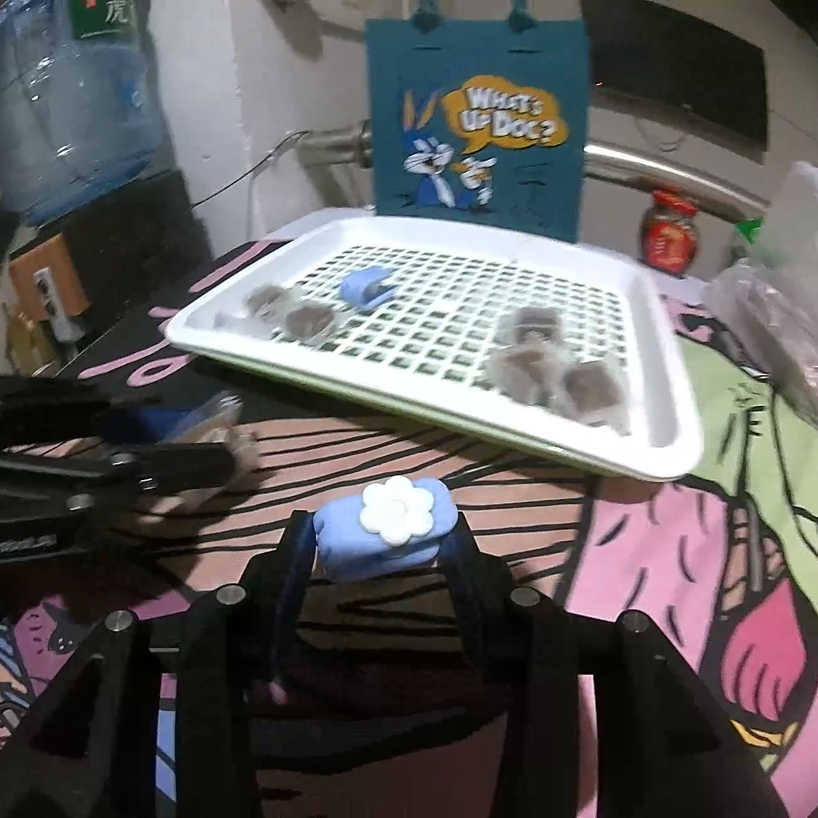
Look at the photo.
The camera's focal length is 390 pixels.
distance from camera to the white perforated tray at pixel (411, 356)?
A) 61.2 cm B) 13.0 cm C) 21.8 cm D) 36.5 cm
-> C
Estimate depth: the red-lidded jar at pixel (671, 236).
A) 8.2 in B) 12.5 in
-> B
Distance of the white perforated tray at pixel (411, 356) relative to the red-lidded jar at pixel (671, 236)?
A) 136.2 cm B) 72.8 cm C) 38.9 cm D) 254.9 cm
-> C
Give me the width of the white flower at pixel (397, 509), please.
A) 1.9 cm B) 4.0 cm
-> A
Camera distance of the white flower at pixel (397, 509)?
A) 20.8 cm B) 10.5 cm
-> B
